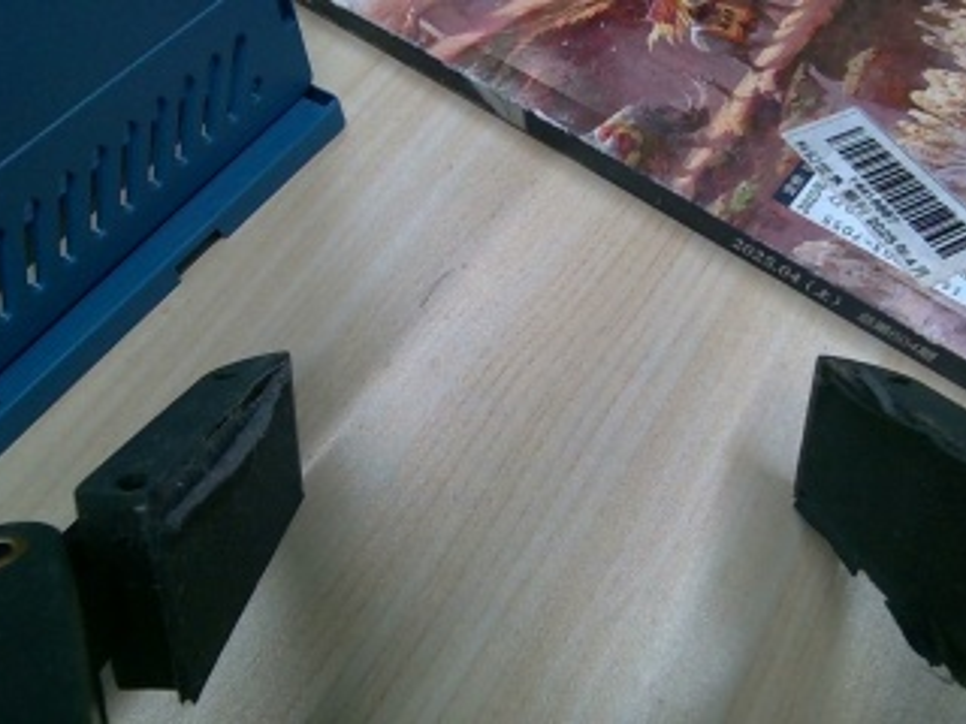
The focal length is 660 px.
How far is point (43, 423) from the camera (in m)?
0.107
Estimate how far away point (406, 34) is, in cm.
14.7
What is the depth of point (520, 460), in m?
0.104
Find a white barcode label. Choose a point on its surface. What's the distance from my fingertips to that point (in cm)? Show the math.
Where the fingertips would meet: pixel (550, 405), depth ≈ 11.4 cm
White barcode label: pixel (904, 197), depth ≈ 12.5 cm
Forward = object depth - fingertip depth = 12.5 - 11.4 = 1.1 cm
Right of the fingertips ≈ 6.9 cm
Down from the fingertips ≈ -3.9 cm
Straight-line distance = √(forward² + right² + down²) = √(1.1² + 6.9² + (-3.9)²) = 8.0 cm
